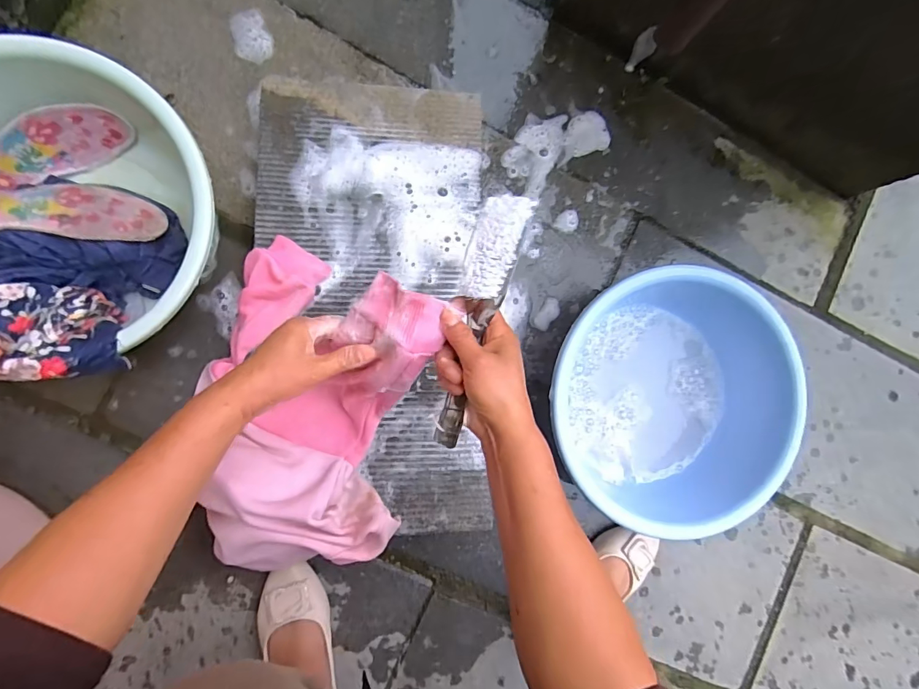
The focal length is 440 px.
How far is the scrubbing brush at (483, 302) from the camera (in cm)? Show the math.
Edges: (515, 195), (434, 437)
Actual span across the line of sight ≈ 22.8 cm
Span in pixels = √((515 - 434)² + (437 - 195)²) = 255 px
Depth = focal length · actual span / span in pixels = 440 · 22.8 / 255 = 39.3 cm
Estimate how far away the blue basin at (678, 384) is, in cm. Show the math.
Edges: (678, 264), (678, 539)
Actual span across the line of sight ≈ 39.3 cm
Span in pixels = 539 - 264 = 275 px
Depth = focal length · actual span / span in pixels = 440 · 39.3 / 275 = 62.9 cm
